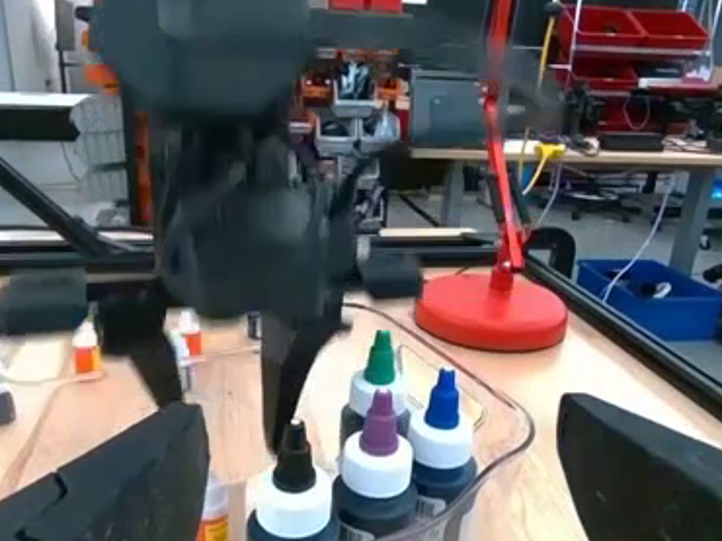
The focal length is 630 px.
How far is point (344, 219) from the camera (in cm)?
22.9
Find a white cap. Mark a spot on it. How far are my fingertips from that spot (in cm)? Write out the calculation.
Where the fingertips would meet: at (386, 416), depth ~ 10.9 cm
White cap: at (293, 512), depth ~ 22.1 cm
Forward = object depth - fingertip depth = 22.1 - 10.9 = 11.2 cm
Right of the fingertips ~ -2.2 cm
Down from the fingertips ~ 5.3 cm
Total distance = sqrt(forward**2 + right**2 + down**2) = sqrt(11.2**2 + (-2.2)**2 + 5.3**2) = 12.6 cm
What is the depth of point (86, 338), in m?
0.482
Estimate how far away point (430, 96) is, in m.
2.218
